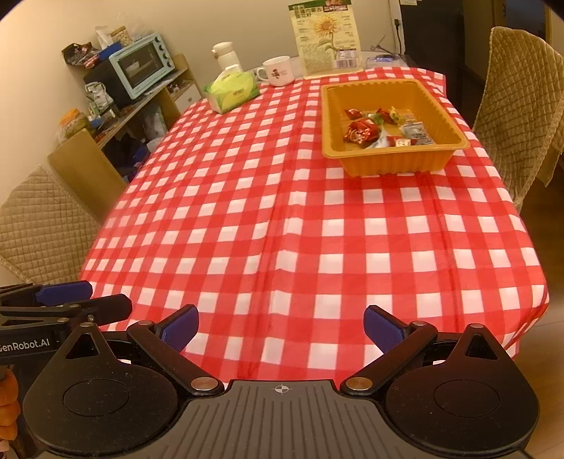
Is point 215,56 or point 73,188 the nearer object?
point 215,56

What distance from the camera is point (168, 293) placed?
1.166 feet

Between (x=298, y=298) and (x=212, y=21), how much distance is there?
1581 mm

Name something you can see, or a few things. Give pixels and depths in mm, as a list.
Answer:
- orange tray (390, 167): 362 mm

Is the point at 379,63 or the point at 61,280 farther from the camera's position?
the point at 61,280

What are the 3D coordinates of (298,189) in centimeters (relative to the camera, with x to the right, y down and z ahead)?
(2.7, -8.5, 40.4)

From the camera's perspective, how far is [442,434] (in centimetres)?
3.5

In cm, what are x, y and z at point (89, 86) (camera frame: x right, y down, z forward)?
(-101.3, -82.7, 92.5)

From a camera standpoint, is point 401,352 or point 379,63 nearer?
point 401,352

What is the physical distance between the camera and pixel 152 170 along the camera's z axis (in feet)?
1.993

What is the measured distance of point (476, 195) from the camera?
31.2 cm

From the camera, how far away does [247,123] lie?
0.604m

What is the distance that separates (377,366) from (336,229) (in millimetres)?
289

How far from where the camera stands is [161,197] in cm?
51.2

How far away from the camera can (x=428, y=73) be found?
1.938 feet

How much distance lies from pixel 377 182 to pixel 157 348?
1.235 ft

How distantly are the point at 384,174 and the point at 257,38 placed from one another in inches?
52.29

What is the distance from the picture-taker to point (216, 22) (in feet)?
3.500
